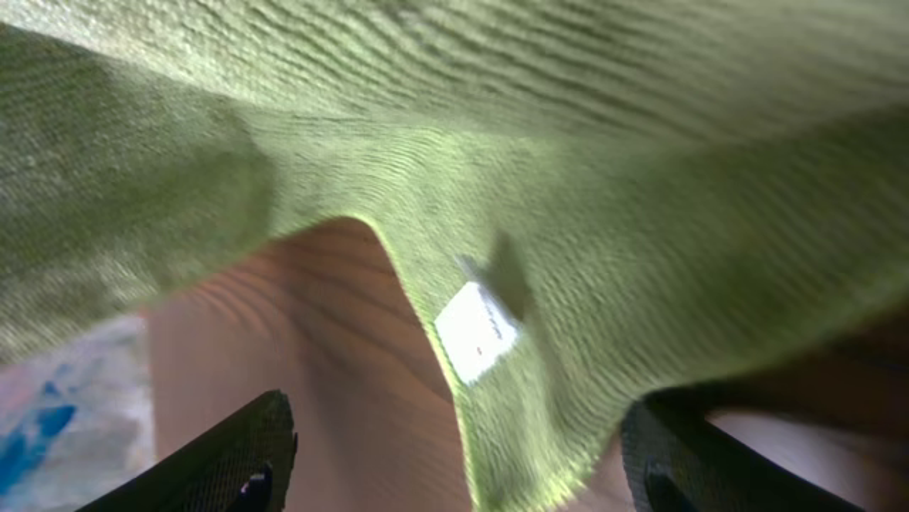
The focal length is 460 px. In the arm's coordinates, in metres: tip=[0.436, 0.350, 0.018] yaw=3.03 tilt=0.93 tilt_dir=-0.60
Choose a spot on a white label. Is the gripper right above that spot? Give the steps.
White label: at (475, 327)
Where the gripper would land: (537, 393)
Gap right in the picture ≈ -0.023 m
Gap up in the picture ≈ 0.013 m
Picture right, in the arm's axes = (cos(yaw), sin(yaw)) = (cos(3.03), sin(3.03)) = (-0.994, 0.111)
Picture up, in the arm's axes = (-sin(yaw), cos(yaw)) = (-0.111, -0.994)
Move = gap right · picture right + gap up · picture up = -0.023 · (-0.994, 0.111) + 0.013 · (-0.111, -0.994) = (0.021, -0.015) m
Target = tip + move = (0.436, 0.350) + (0.021, -0.015) = (0.457, 0.335) m
Length of the move = √(0.021² + (-0.015)²) = 0.026 m
Lined up (within 0.02 m)? 0.026 ≥ 0.02, so no
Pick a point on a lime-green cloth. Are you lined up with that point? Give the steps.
Lime-green cloth: at (661, 140)
Where the gripper would land: (537, 393)
Gap right in the picture ≈ 0.030 m
Gap up in the picture ≈ 0.057 m
Picture right, in the arm's axes = (cos(yaw), sin(yaw)) = (cos(3.03), sin(3.03)) = (-0.994, 0.111)
Picture up, in the arm's axes = (-sin(yaw), cos(yaw)) = (-0.111, -0.994)
Move = gap right · picture right + gap up · picture up = 0.030 · (-0.994, 0.111) + 0.057 · (-0.111, -0.994) = (-0.036, -0.053) m
Target = tip + move = (0.436, 0.350) + (-0.036, -0.053) = (0.400, 0.297) m
Length of the move = √((-0.036)² + (-0.053)²) = 0.064 m
Lined up (within 0.02 m)? 0.064 ≥ 0.02, so no
